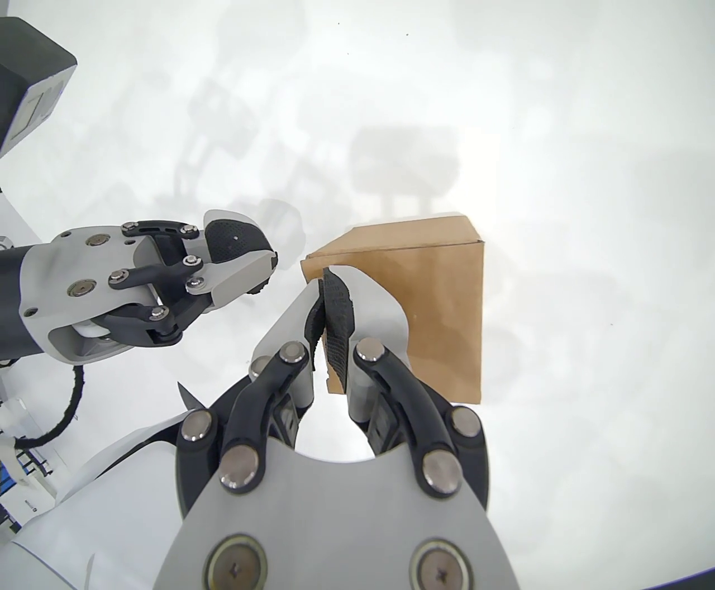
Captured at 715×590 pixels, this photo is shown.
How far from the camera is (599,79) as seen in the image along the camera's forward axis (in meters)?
0.127

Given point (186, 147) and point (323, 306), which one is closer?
point (323, 306)

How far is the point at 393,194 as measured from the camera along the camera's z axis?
188 millimetres

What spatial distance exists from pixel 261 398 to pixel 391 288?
0.234ft

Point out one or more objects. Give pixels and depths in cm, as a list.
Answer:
- smooth desk [559,167]: 14.9 cm

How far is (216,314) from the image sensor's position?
0.957ft

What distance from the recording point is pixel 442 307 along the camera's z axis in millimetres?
116

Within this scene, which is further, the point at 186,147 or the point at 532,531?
the point at 532,531

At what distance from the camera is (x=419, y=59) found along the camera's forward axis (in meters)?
0.154

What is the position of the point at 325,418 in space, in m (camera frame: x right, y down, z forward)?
(-0.021, 0.145, 0.295)

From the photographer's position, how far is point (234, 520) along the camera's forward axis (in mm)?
49

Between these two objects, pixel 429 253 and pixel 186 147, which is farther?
pixel 186 147

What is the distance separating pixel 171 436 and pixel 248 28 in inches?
23.21

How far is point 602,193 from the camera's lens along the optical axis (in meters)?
0.145

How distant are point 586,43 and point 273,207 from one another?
225mm

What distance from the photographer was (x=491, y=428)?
0.228m

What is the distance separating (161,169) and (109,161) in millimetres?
72

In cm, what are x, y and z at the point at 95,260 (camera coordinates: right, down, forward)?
(-12.9, -1.5, 13.5)
